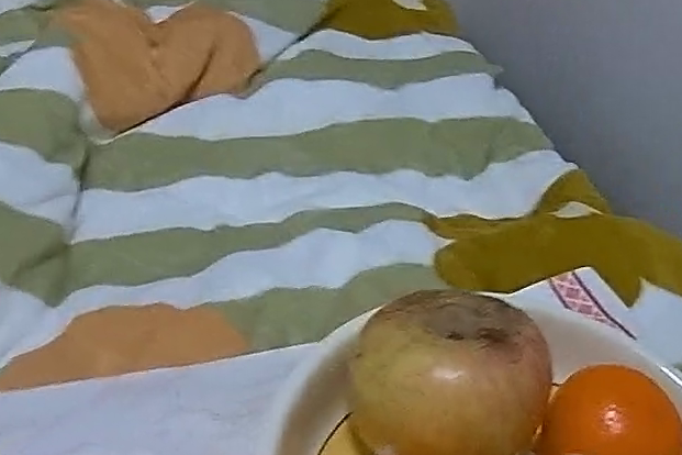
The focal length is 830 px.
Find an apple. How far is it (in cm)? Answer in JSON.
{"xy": [449, 384], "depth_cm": 26.3}
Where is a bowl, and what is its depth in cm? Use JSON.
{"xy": [293, 428], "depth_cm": 28.0}
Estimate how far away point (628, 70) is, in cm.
90.8
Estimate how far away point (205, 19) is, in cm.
86.2
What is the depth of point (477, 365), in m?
0.26
